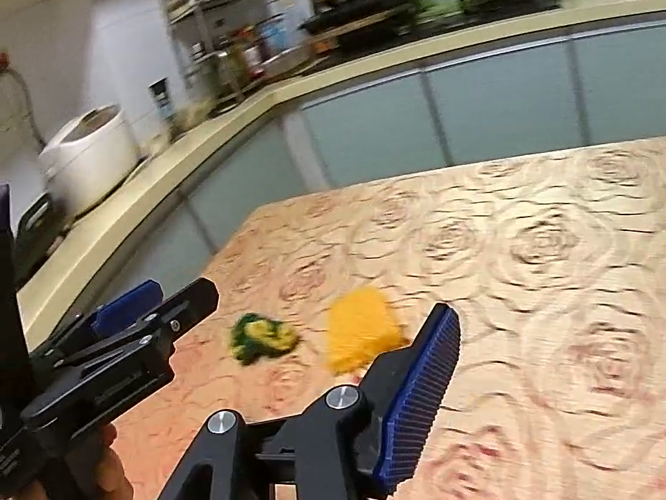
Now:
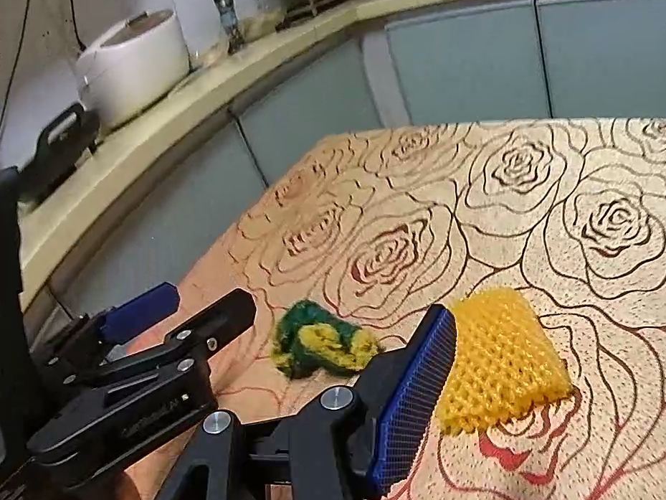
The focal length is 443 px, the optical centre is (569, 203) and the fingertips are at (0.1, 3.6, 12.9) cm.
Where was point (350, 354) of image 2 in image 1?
[278, 338]
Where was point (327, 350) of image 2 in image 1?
[264, 336]
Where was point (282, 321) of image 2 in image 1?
[235, 325]
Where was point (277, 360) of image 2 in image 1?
[234, 351]
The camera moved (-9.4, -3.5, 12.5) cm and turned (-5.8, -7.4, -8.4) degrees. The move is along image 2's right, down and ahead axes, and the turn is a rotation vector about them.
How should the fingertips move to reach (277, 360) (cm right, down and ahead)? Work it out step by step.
In image 1: (234, 351)
Lens distortion: noticeable, but triangulation still works here
With the camera's turn undone = (234, 351) rotated by (5.8, 7.4, 8.4) degrees = (310, 252)
Disparity in y = 252 - 360 = -108 px
Pixels from centre = 252 - 203 = 49 px
Depth = (focal length * move down - pixels from centre * move ahead) / disparity = (443 * (-3.5) - 49 * 12.5) / (-108) = (-1550.5 - 612.5) / (-108) = -2163 / (-108) = 20.0 cm
Right of the camera ~ -16.7 cm
Down from the camera ~ 9.0 cm
Offset = (right, down, depth) - fingertips = (-16.7, 9.0, 20.0) - (0.1, 3.6, 12.9) = (-16.8, 5.4, 7.1) cm
Would the fingertips close on that exact spot? no
